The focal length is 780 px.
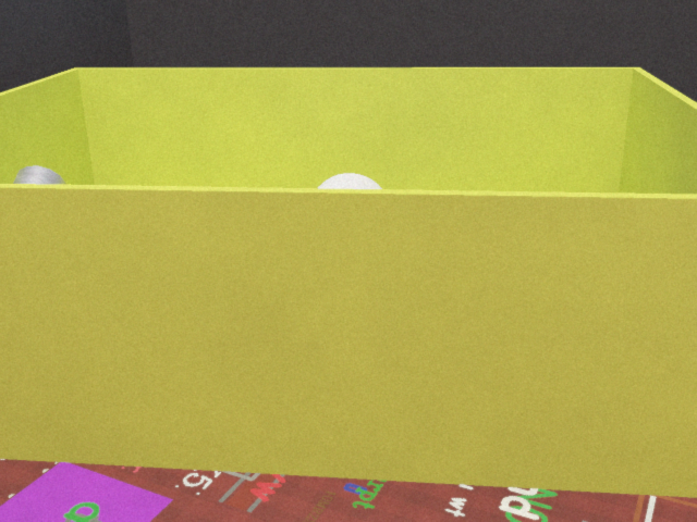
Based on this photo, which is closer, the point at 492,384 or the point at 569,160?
the point at 492,384

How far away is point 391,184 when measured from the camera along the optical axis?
1.880 ft

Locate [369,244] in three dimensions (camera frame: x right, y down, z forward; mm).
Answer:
(8, -6, 276)

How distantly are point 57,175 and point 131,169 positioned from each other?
0.573 ft

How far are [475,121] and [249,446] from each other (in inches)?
12.55

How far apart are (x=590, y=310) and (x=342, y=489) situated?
0.119 meters

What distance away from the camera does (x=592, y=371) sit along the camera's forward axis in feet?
0.935

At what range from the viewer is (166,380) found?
30.7cm

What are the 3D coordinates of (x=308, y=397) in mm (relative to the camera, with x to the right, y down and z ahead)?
(-15, 53, 303)

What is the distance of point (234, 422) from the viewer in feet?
1.020

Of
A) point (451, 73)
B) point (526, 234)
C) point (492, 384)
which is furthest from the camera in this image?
point (451, 73)

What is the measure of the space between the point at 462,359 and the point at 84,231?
5.79 inches

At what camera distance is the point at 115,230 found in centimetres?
28.5

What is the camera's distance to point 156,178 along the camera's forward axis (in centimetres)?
59.2

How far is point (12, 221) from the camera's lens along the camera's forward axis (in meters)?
0.288

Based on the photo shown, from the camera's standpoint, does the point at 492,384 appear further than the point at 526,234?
Yes

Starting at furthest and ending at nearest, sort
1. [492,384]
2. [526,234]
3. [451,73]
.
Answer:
[451,73], [492,384], [526,234]

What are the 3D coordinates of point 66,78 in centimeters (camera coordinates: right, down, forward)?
(-19.8, -12.9, 55.0)

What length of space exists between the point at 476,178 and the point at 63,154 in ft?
0.962

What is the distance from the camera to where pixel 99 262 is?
0.291 metres

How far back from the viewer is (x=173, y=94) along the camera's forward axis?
22.27 inches

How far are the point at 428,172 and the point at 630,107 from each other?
14.4 centimetres
